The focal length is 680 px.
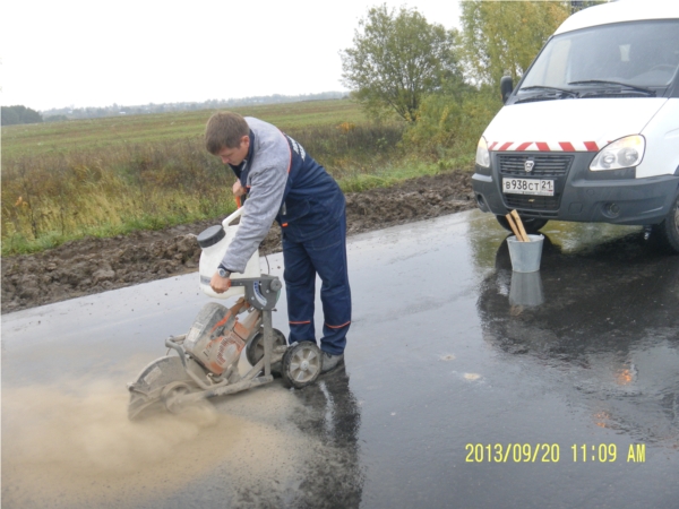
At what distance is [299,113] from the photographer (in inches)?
2576

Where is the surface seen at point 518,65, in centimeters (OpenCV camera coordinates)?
(512, -541, 1941)

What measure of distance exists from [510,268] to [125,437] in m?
4.29

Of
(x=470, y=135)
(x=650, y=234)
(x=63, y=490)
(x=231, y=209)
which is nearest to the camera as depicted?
(x=63, y=490)

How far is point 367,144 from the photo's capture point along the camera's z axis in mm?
27203

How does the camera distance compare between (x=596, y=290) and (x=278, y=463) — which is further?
(x=596, y=290)

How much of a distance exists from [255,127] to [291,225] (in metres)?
0.72

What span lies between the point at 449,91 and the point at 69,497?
79.1 ft

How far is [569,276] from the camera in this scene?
648 cm

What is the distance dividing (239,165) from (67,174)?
50.2 feet

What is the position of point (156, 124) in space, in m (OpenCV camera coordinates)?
(-17.07, -12.10, 63.50)

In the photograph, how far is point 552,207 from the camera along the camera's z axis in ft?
22.0

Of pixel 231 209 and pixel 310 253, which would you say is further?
pixel 231 209

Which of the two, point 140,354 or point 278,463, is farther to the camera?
point 140,354

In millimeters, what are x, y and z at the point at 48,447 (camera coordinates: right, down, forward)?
(-1731, 1146, 4039)

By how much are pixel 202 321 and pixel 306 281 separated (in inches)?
35.3

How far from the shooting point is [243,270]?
416 centimetres

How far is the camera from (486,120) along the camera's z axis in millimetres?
20047

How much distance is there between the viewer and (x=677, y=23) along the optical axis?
721cm

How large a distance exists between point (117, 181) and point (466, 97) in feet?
41.4

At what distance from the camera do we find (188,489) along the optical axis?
138 inches

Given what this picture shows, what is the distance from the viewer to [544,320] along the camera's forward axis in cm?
544

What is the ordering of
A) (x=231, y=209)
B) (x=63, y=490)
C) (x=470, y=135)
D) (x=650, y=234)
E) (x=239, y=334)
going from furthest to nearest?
(x=470, y=135) → (x=231, y=209) → (x=650, y=234) → (x=239, y=334) → (x=63, y=490)
